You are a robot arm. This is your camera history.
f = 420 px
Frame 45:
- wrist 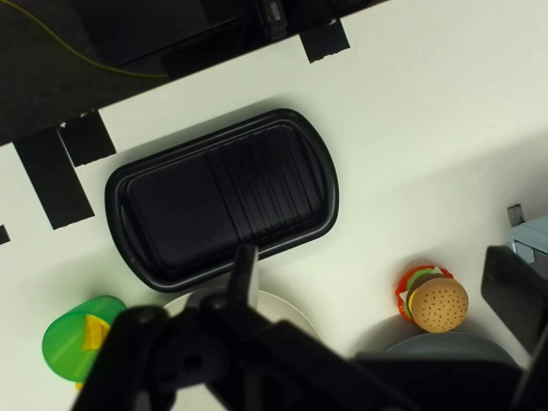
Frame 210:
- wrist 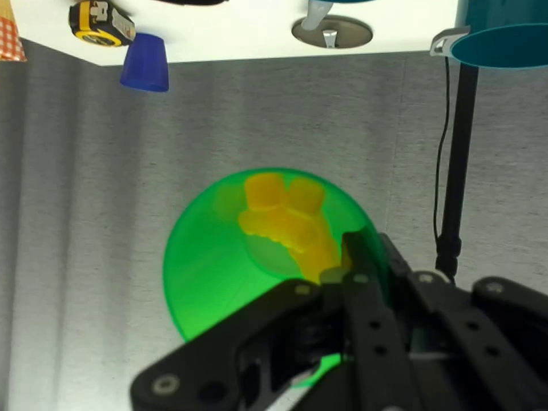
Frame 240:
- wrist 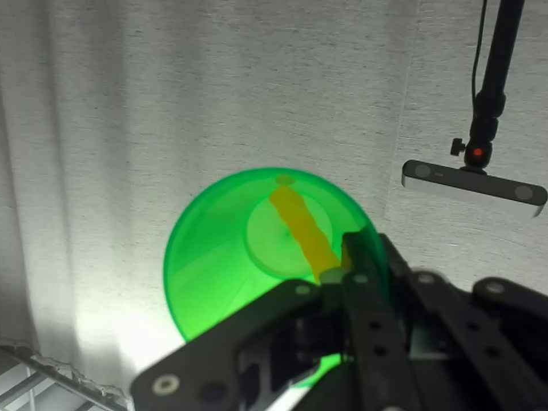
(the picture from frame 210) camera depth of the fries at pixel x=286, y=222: 7.0 inches
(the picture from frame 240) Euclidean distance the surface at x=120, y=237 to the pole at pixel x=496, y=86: 47.1 inches
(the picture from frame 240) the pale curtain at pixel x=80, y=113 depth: 50.5 inches
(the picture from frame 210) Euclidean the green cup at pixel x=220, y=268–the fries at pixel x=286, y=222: 1.4 inches
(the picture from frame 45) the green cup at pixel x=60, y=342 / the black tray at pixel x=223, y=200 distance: 9.4 inches
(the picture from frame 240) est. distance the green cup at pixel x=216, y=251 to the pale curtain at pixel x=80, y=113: 49.6 inches
